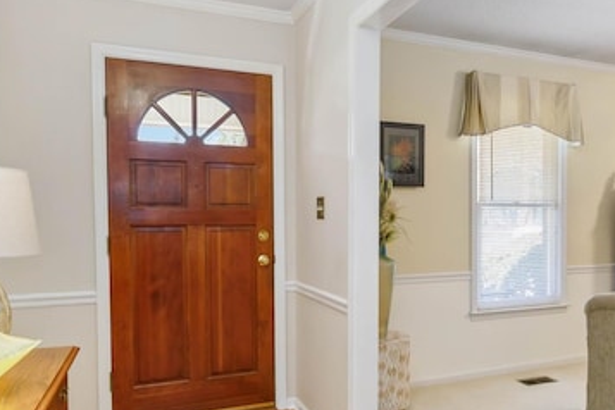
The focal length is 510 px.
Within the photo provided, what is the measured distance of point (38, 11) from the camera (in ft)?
9.51

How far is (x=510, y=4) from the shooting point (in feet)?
9.92

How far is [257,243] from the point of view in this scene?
3.20 m

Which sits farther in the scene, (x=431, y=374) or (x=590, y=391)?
(x=431, y=374)

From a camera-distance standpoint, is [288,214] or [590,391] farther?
[288,214]

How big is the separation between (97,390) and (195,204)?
1.18 m

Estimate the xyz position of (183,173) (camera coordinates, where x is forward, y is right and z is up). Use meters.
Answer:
(3.06, -0.71, 0.18)

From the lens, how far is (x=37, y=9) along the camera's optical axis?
289 centimetres

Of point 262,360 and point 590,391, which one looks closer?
point 590,391

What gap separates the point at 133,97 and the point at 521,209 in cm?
284

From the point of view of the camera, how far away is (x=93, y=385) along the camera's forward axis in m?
2.87

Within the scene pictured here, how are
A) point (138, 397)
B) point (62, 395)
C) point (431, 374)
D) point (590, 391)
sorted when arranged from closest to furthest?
point (62, 395) → point (590, 391) → point (138, 397) → point (431, 374)

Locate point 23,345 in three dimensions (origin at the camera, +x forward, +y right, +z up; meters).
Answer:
(1.34, -0.73, -0.37)

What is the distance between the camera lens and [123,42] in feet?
9.88

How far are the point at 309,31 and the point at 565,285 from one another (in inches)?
109

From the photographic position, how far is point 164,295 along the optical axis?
3008 mm

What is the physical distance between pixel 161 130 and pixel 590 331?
261cm

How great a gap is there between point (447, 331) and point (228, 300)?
1.61 m

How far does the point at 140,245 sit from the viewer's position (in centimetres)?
298

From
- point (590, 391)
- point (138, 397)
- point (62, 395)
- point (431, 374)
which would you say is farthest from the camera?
point (431, 374)

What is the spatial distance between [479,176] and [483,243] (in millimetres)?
505

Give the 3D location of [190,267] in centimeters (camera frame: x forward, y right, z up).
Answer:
(306, -69, -38)

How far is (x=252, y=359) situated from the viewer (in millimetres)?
3168
